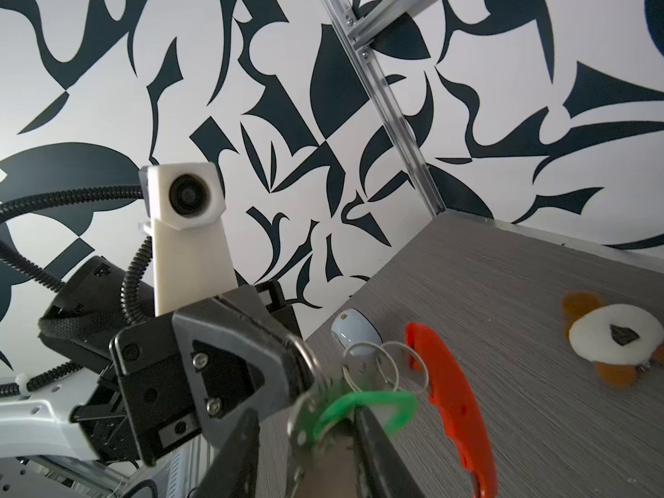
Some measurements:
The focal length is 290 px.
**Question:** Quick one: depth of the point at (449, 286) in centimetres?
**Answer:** 55 cm

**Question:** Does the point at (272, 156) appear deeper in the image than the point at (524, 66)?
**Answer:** Yep

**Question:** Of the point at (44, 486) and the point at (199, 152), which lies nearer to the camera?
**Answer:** The point at (44, 486)

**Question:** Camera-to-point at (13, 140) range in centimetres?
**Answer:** 44 cm

